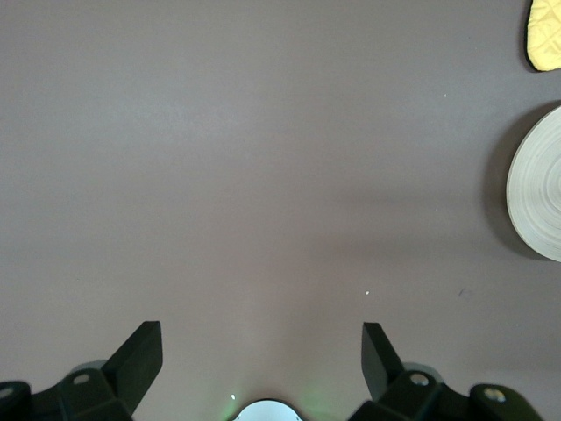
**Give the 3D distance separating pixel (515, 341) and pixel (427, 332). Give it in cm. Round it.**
around 19 centimeters

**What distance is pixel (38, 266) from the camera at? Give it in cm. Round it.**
around 67 centimeters

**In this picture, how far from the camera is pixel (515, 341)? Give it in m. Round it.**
around 0.69 meters

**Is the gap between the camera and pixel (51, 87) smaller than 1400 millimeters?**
yes

